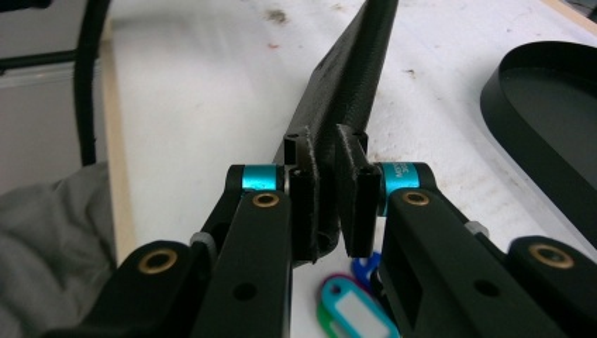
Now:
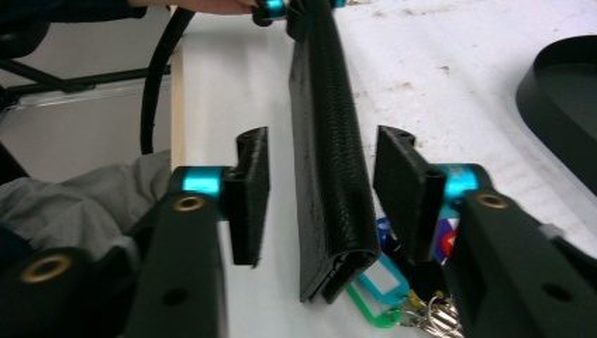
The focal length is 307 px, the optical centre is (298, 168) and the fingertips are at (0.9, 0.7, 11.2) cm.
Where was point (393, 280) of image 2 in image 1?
[381, 327]
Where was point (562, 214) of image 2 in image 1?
[532, 231]
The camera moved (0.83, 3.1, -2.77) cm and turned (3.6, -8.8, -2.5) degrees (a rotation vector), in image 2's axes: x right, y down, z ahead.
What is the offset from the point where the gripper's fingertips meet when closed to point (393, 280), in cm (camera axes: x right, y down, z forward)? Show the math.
Match in image 1: (381, 327)
Lens distortion: small
Without the rotation = (381, 327) rotated by (-3.6, 8.8, 2.5) degrees = (430, 367)
Parallax in y = 367 - 280 = 87 px
Pixels from centre = 367 - 168 = 199 px
Depth = (focal length * move down - pixels from centre * move ahead) / parallax = (307 * 3.1 - 199 * (-2.77)) / 87 = (951.7 - (-551.23)) / 87 = 1502.93 / 87 = 17.3 cm
Right of the camera = (x - centre x) * depth / focal length = (393 - 298) * 17.3 / 307 = 5.4 cm
Down from the camera = (y - centre y) * depth / focal length = (280 - 168) * 17.3 / 307 = 6.3 cm
From the fingertips = (right, down, depth) - fingertips = (5.4, 6.3, 17.3) - (0.9, 0.7, 11.2) = (4.5, 5.6, 6.1) cm
Between the fingers? no
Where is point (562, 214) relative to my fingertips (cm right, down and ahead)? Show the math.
Match in image 1: (532, 231)
Lens distortion: small
Without the rotation = (532, 231) rotated by (-3.6, 8.8, 2.5) degrees = (618, 275)
Parallax in y = 275 - 214 = 61 px
Pixels from centre = 275 - 168 = 107 px
Depth = (focal length * move down - pixels from centre * move ahead) / parallax = (307 * 3.1 - 107 * (-2.77)) / 61 = (951.7 - (-296.39)) / 61 = 1248.09 / 61 = 20.5 cm
Right of the camera: about 17.8 cm
Down from the camera: about 3.1 cm
From the fingertips = (right, down, depth) - fingertips = (17.8, 3.1, 20.5) - (0.9, 0.7, 11.2) = (16.9, 2.4, 9.3) cm
Between the fingers? no
